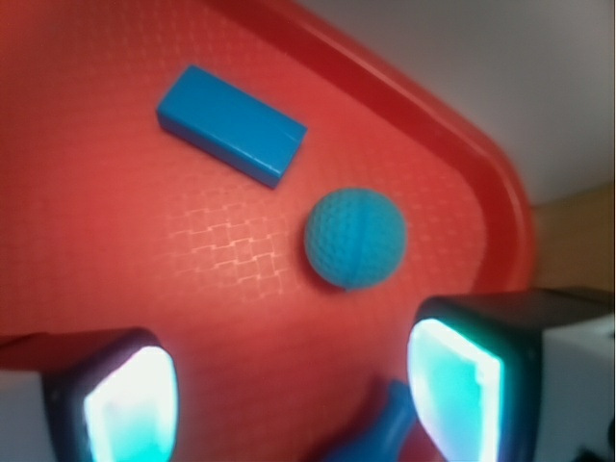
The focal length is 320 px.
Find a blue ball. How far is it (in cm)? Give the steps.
Pixel: (355, 238)
Opposite edges: (304, 239), (406, 239)
Span in pixels = 406 - 304 = 102 px
True span ≈ 3.8 cm
Distance from the camera = focal length * true span / span in pixels = 320 * 3.8 / 102 = 11.9 cm
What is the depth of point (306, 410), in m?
0.132
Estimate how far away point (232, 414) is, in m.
0.126
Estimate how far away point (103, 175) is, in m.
0.134
